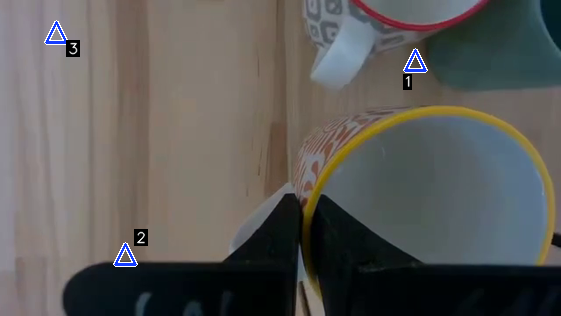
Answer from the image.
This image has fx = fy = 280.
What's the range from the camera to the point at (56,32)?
24.0 cm.

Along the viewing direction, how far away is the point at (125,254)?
26.5 cm.

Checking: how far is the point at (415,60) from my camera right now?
22.6 cm.

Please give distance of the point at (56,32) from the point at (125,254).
20.4 cm.

